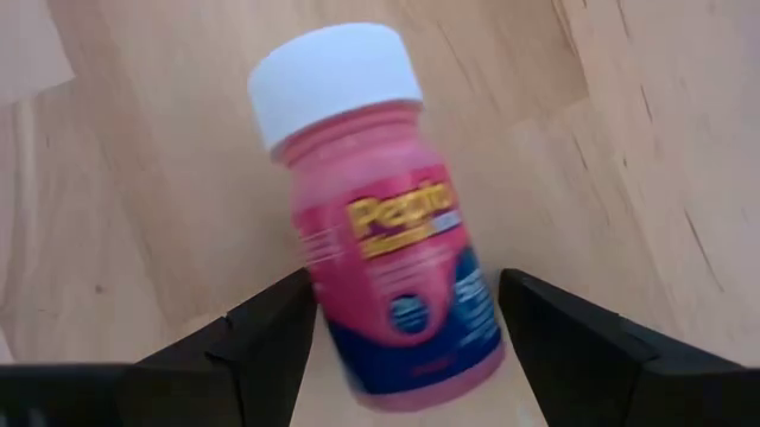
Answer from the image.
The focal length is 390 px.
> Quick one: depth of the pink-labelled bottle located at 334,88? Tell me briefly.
I'd estimate 75 mm.
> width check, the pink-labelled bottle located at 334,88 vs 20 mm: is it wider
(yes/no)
Yes.
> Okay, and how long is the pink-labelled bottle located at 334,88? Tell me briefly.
around 76 mm
